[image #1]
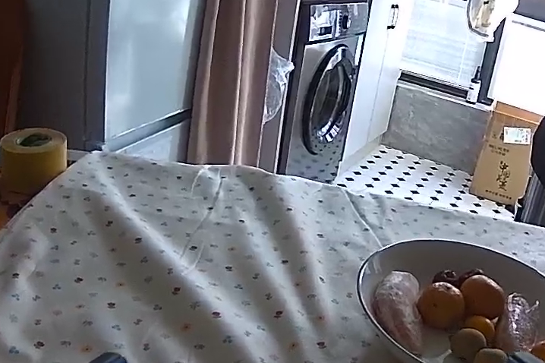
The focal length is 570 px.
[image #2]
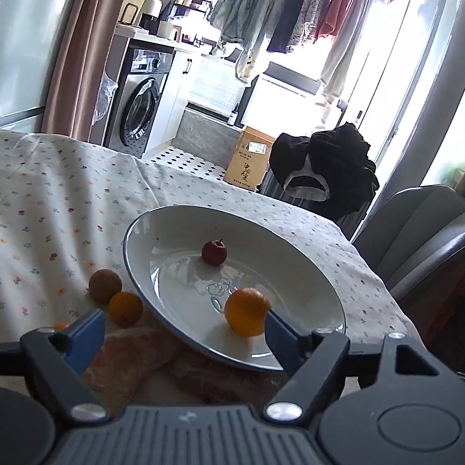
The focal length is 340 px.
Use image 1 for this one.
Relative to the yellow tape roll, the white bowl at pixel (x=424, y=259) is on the right in the image.
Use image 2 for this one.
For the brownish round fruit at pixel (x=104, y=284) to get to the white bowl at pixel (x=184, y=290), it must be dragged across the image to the right.
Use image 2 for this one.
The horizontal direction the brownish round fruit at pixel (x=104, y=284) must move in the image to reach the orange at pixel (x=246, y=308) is right.
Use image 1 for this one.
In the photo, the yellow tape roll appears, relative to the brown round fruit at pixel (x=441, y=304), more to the left.
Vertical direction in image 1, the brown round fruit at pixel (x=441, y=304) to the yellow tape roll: up.
